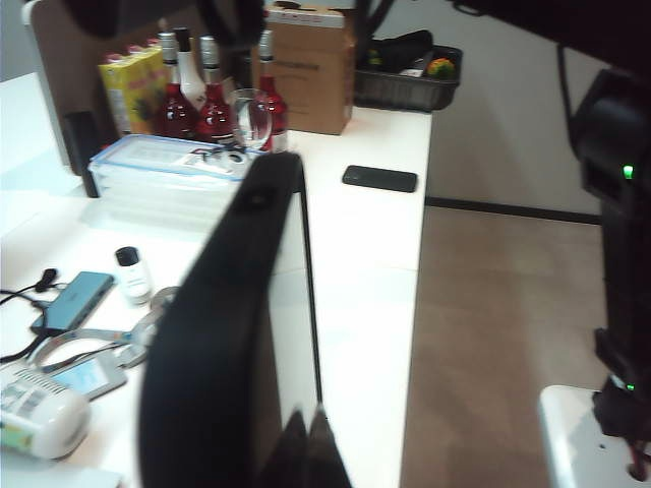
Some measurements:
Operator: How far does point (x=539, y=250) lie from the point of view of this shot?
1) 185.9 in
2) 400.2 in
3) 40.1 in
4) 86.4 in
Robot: 4)
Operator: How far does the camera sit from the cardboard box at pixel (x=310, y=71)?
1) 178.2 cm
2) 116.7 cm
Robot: 2)
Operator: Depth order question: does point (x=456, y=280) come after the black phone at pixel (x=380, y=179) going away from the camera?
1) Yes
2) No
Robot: 1)
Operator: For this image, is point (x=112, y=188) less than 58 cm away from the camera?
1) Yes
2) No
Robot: 2)
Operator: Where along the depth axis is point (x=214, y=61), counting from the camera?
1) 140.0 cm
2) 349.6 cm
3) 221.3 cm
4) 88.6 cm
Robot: 4)
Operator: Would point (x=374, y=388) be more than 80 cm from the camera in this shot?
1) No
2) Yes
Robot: 1)
